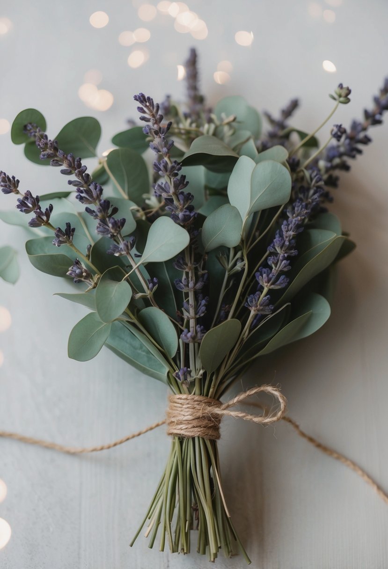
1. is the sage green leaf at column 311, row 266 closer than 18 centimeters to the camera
No
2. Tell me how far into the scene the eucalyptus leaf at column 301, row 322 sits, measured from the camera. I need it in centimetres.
About 39.9 centimeters from the camera.
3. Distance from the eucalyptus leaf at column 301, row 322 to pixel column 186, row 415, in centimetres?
Estimated: 8.4 centimeters.
